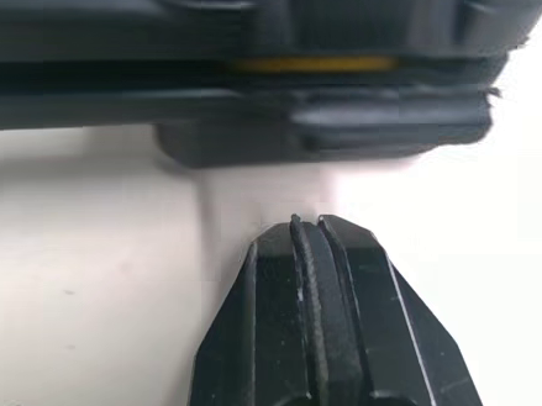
**Find the depth of the latch at [384, 115]. Tell me briefly.**
Approximately 7.4 cm.

**Is the separation between the thin yellow strip at [310, 63] and the camera under 5 cm?**
no

**If I'm looking through this camera, how far away is the point at [373, 322]? Tell me briefly.**
It's about 6.3 cm away.

**For the log: distance between the point at [140, 211] and the thin yellow strip at [310, 63]? Tell me briefly.**
Estimated: 4.9 cm.

